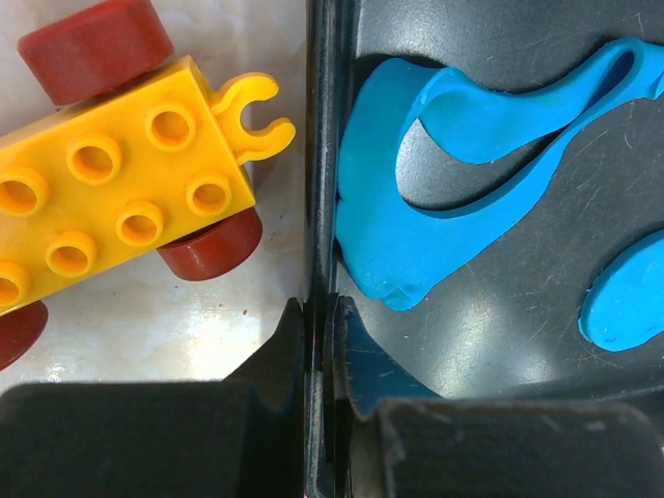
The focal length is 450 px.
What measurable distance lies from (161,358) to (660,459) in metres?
0.147

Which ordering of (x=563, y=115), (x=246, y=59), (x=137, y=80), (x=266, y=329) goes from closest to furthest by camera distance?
(x=137, y=80), (x=246, y=59), (x=563, y=115), (x=266, y=329)

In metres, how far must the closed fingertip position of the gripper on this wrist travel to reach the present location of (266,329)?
0.023

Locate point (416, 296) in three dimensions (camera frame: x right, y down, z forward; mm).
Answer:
(29, 16, 157)

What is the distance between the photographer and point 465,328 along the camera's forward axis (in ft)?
0.595

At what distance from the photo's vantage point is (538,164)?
0.142 m

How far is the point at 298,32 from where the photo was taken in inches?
4.30

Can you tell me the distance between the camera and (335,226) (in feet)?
0.435

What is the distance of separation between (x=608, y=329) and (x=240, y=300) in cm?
16.3

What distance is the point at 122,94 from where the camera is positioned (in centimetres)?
8.3

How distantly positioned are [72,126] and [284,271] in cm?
7.7

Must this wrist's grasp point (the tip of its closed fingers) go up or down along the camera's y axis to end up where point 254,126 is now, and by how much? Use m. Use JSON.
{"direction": "up", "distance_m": 0.052}

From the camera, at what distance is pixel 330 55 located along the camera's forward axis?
4.28 inches

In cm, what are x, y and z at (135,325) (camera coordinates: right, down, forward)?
(-6.3, 2.4, 14.2)

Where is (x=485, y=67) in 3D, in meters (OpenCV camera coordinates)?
(0.042, -0.050, 0.124)

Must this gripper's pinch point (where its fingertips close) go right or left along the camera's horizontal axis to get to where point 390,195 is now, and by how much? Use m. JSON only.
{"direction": "right", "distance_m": 0.019}

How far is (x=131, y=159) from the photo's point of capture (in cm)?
8.7

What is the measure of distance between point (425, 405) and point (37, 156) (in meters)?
0.083

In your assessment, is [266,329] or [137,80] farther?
[266,329]

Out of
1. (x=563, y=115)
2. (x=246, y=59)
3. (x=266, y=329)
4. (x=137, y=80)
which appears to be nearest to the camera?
(x=137, y=80)

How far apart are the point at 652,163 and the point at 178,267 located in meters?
0.161

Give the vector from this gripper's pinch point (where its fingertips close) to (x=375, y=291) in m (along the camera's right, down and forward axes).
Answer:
(0.017, -0.005, 0.001)

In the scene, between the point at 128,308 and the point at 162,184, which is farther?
the point at 128,308

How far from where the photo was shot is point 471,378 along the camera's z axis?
0.660 ft

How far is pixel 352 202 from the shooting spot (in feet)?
0.421

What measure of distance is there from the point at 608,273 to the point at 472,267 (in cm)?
6.3

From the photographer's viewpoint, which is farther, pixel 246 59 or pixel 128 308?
pixel 128 308
